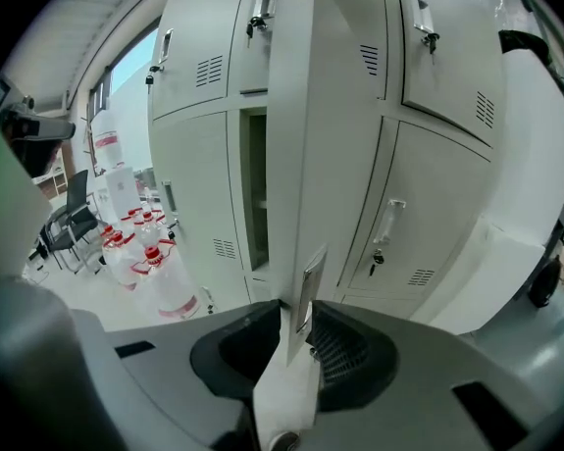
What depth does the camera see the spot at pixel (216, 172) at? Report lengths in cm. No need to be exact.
32 cm

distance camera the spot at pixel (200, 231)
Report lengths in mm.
427 mm

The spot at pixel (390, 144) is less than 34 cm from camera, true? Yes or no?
yes

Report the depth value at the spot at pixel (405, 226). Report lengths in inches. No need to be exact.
10 in

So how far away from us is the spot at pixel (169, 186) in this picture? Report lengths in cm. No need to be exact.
38 cm

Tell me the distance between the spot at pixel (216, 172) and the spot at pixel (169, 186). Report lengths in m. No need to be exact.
0.19 m

